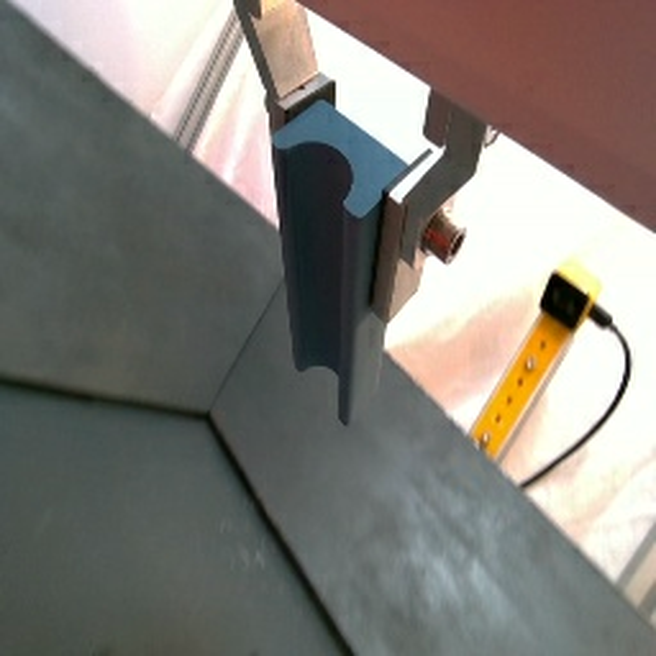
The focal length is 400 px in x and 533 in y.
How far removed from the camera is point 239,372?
0.446m

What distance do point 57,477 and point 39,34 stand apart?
0.833ft

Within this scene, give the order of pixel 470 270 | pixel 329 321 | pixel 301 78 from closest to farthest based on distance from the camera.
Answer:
pixel 301 78 < pixel 329 321 < pixel 470 270

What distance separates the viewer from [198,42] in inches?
35.11

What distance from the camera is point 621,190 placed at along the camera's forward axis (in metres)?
0.061

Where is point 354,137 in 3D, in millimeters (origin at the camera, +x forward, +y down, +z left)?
(121, -44, -10)

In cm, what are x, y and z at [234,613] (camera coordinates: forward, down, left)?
(26.4, 14.1, 5.7)

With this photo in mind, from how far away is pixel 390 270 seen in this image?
117 mm

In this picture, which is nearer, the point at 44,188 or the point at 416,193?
the point at 416,193

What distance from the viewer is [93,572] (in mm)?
218

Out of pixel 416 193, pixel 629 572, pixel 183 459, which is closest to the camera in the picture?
pixel 416 193

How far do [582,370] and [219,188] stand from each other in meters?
0.451

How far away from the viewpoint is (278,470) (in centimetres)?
37.9

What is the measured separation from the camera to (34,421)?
0.266 metres

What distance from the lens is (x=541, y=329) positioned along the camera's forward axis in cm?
44.5

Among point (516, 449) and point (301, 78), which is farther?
point (516, 449)

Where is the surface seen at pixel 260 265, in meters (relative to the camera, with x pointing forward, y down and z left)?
(0.510, -0.062, 0.077)

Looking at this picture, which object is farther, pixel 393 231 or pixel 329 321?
pixel 329 321

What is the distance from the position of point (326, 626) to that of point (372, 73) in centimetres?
62.7

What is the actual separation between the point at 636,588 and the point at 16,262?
560mm

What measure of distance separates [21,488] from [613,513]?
52.6cm

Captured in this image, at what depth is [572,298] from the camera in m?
0.411

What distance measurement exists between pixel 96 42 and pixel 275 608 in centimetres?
84.3
